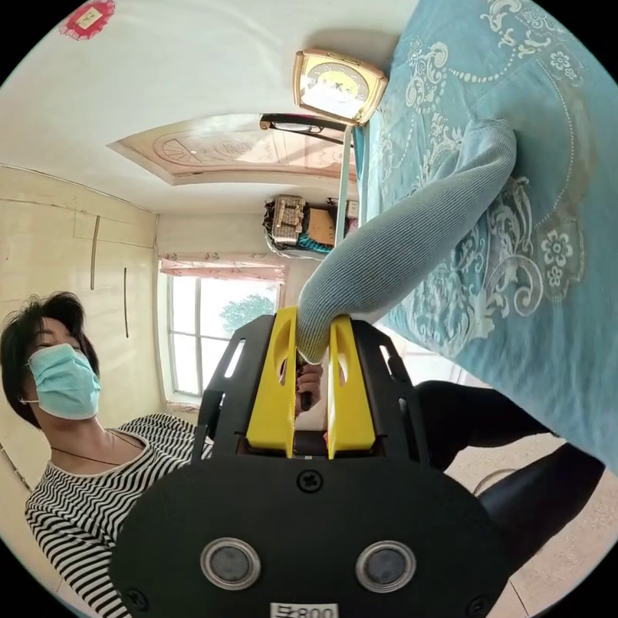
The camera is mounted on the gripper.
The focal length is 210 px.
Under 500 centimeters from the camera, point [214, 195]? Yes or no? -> Yes.
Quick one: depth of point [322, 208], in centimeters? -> About 236.5 centimeters.
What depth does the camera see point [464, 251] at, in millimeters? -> About 279 millimeters.
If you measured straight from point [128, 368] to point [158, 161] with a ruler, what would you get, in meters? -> About 2.892 meters.
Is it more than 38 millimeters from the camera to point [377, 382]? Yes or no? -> Yes.
